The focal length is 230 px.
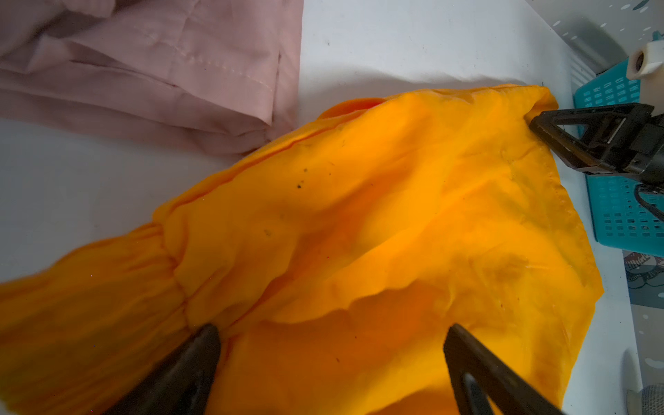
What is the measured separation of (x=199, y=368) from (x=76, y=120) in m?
0.10

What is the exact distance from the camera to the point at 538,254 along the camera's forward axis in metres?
0.25

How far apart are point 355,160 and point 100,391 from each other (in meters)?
0.14

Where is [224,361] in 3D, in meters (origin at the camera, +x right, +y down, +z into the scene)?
(-0.046, 0.064, 0.101)

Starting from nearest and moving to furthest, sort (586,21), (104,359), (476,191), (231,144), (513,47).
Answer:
(104,359) → (231,144) → (476,191) → (513,47) → (586,21)

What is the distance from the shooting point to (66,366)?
79mm

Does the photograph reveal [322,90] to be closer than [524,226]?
Yes

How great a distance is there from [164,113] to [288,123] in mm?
58

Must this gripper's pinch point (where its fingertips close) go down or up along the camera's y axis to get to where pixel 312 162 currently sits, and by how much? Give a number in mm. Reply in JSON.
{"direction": "up", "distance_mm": 69}

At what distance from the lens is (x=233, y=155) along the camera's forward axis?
0.13 meters

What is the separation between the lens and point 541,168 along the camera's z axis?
11.71 inches

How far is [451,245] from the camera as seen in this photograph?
18.5 cm

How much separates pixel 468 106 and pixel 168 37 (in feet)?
0.61

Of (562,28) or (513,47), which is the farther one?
(562,28)

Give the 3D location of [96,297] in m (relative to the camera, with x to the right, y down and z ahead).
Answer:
(-0.085, 0.033, 0.085)

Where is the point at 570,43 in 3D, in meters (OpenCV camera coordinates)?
(0.512, -0.315, 0.495)

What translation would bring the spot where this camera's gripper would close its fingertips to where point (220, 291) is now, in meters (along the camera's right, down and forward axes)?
(-0.046, -0.015, 0.006)

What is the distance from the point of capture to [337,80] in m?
0.17

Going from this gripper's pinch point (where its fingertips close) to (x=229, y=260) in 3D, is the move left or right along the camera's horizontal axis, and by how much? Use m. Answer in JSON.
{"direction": "left", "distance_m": 0.043}

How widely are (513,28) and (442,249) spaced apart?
1.213 feet

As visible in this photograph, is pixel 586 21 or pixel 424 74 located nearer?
pixel 424 74

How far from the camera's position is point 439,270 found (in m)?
0.17

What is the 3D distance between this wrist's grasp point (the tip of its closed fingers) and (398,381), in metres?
0.06

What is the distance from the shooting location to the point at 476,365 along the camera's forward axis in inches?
2.97

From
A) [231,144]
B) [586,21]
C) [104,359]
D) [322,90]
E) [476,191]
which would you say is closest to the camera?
[104,359]

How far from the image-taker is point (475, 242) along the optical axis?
0.655 feet

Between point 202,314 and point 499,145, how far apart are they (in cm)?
28.8
